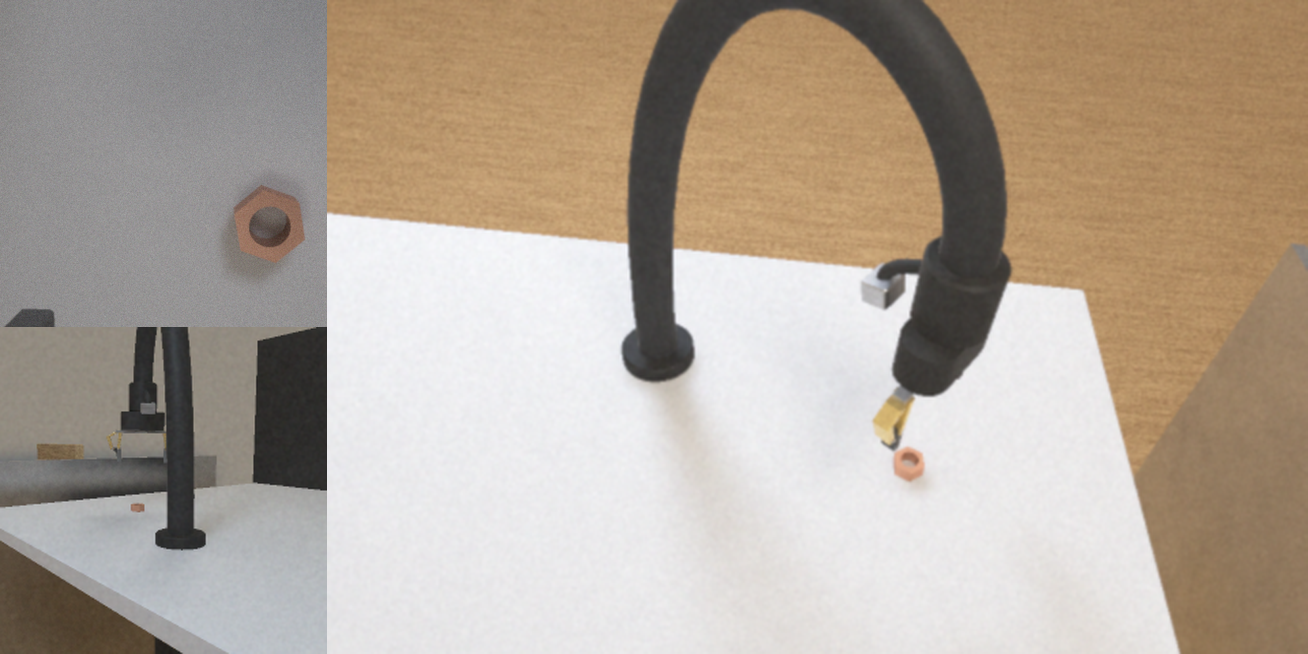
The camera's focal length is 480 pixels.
Pixel (268, 40) and the nut seen at (276, 242) sit about 101 millimeters from each other.
The camera is separated from the nut seen at (276, 242) by 232 millimeters.
Pixel (150, 261) and pixel (55, 86) sit about 102 millimeters from each other.
As the crow flies, pixel (243, 185) to pixel (150, 66) is 76 millimeters.
The camera is separated from pixel (55, 86) by 249 millimeters.
The picture puts pixel (268, 40) at a depth of 233 millimeters.
